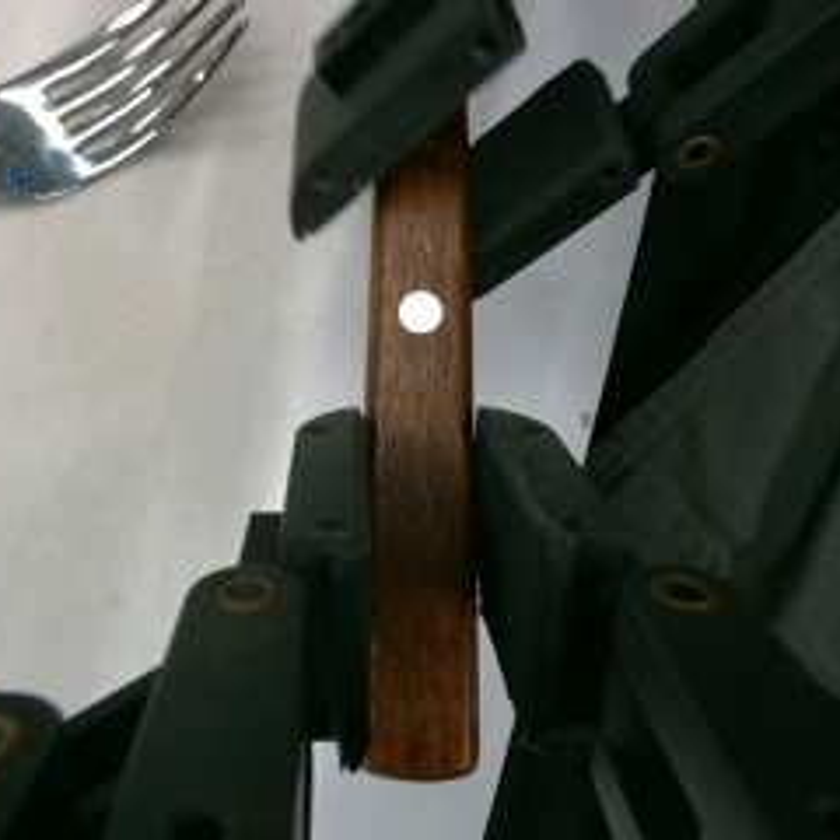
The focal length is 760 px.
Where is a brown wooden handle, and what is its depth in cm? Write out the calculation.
Pixel: (425, 708)
Edges: (375, 447), (469, 448)
Size in pixels = sqrt((469 - 375)^2 + (448 - 447)^2) = 94 px
Actual size ≈ 1.1 cm
Depth = focal length * actual size / size in pixels = 760 * 1.1 / 94 = 8.9 cm
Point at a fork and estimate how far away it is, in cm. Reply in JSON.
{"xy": [75, 113], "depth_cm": 15.1}
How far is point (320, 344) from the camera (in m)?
0.160
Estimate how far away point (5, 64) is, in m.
0.150
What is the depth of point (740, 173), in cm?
24.0
